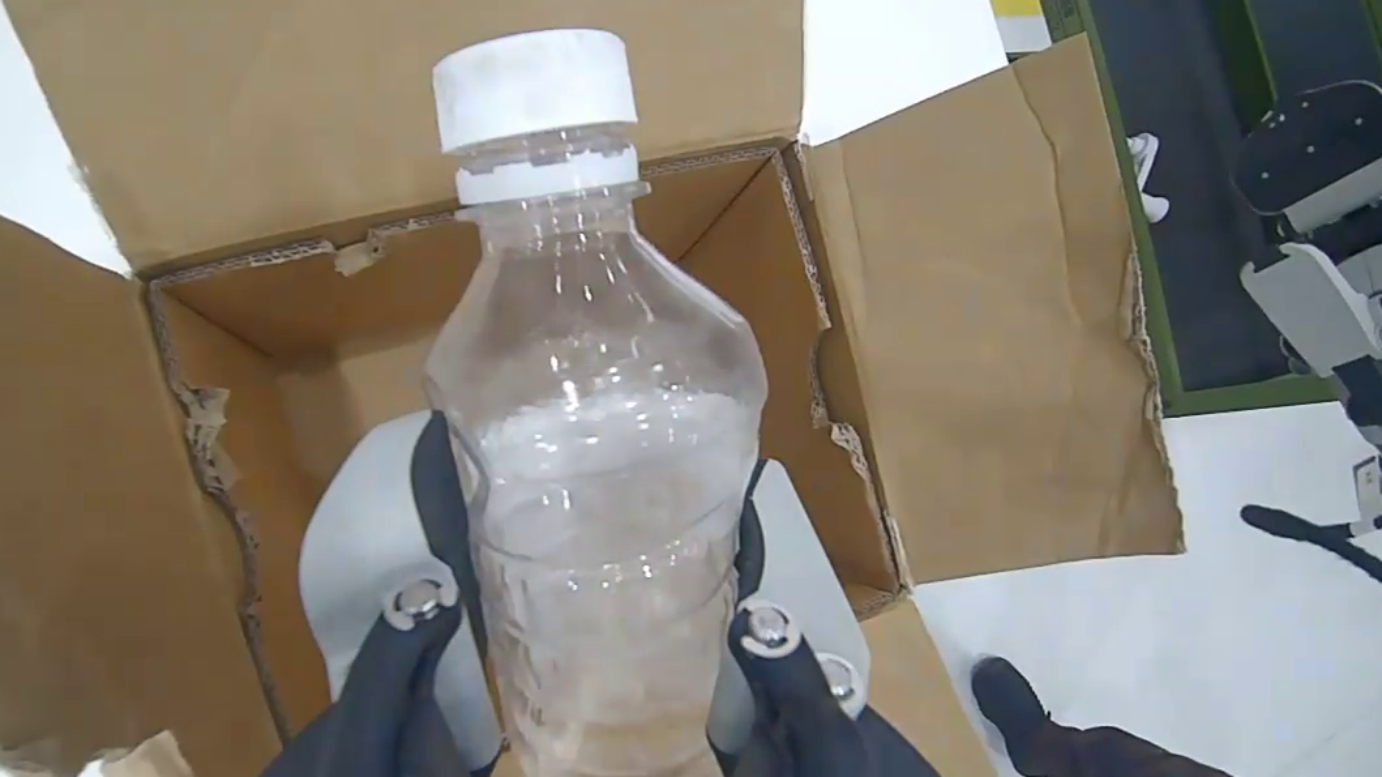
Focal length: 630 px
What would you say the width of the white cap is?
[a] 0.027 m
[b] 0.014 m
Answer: b
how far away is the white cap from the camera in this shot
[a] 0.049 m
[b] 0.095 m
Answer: b
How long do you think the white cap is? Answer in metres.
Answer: 0.032 m
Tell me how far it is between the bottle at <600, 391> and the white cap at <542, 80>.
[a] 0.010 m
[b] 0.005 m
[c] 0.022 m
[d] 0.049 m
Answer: d
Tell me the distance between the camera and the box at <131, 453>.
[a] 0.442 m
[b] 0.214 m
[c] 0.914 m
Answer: b
